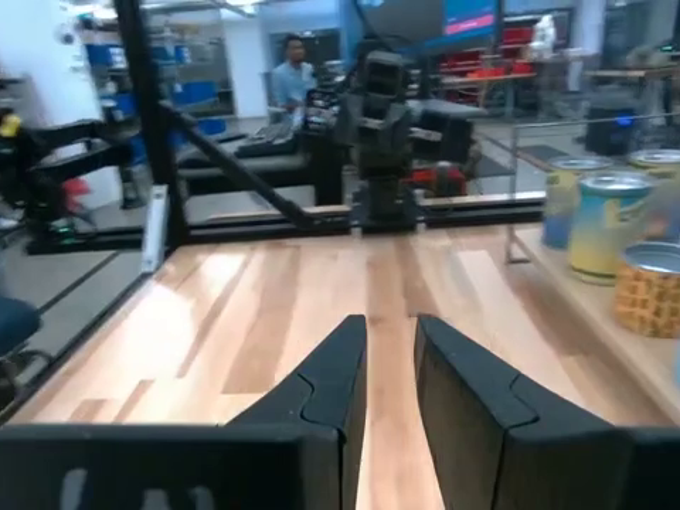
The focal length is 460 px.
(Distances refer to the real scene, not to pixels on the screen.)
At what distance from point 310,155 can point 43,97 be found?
3614mm

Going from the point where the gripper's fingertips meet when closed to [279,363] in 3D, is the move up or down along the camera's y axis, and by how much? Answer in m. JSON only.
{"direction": "down", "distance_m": 0.088}

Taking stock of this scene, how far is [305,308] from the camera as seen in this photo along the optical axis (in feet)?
1.83

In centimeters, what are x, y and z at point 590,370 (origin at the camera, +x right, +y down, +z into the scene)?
(22.3, 10.3, 39.9)

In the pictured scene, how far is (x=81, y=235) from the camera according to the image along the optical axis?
34.88 inches

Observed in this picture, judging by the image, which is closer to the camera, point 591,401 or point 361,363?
point 361,363

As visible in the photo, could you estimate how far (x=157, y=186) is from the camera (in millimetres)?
778

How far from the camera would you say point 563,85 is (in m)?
3.92

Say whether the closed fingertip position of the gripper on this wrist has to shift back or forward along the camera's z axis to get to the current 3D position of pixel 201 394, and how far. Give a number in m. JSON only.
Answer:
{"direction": "forward", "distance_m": 0.314}

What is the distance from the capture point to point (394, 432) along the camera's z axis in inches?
13.96

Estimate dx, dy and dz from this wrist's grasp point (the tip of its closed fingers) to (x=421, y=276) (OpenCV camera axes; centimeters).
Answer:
(9.6, 1.0, 50.1)

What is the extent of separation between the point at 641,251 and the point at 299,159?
2.792 feet

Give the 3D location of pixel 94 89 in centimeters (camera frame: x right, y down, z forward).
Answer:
(-210.4, -141.4, 394.3)

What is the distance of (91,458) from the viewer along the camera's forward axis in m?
0.03

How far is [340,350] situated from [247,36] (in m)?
4.62

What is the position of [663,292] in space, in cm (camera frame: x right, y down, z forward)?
(25.3, 2.9, 34.8)

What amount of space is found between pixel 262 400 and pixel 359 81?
0.59 metres

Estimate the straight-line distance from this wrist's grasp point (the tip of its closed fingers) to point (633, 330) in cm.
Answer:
35.0

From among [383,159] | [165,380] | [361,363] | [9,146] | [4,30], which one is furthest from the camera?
[4,30]

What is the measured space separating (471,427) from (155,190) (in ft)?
2.61

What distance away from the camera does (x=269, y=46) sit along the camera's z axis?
417.4cm

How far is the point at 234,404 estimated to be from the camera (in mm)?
405

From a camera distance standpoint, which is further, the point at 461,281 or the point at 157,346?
the point at 461,281

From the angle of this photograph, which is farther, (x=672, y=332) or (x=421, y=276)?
(x=421, y=276)

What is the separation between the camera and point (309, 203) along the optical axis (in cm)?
111.1

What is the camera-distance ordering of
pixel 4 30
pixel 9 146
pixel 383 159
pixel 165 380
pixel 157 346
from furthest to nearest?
pixel 4 30 > pixel 9 146 > pixel 383 159 > pixel 157 346 > pixel 165 380

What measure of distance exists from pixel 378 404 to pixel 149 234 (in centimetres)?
52.7
